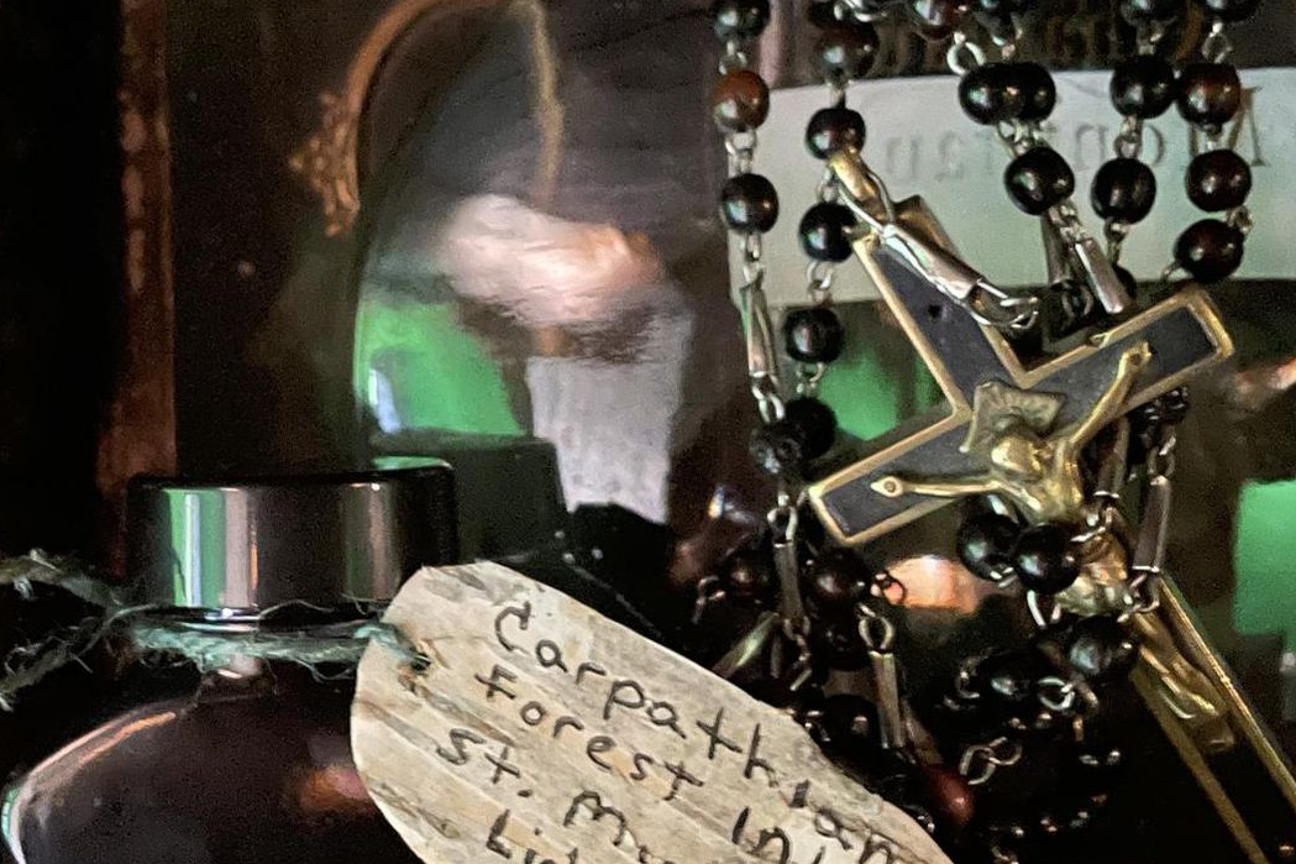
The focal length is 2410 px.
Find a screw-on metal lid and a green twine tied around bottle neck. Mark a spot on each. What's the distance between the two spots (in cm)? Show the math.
Screw-on metal lid: pixel (288, 537), depth ≈ 24.2 cm
Green twine tied around bottle neck: pixel (108, 626), depth ≈ 25.2 cm
Offset across the image ≈ 2.2 cm
Depth offset = 25.2 − 24.2 = 1.0 cm
Total distance = √(offset across the image² + depth offset²) = √(2.2² + 1.0²) = 2.4 cm
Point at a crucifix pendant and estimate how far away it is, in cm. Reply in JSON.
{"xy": [1044, 487], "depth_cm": 24.0}
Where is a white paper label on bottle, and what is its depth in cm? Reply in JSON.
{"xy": [1086, 139], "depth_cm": 25.9}
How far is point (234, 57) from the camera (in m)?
0.35
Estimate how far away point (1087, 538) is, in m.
0.24
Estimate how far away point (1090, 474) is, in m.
0.24
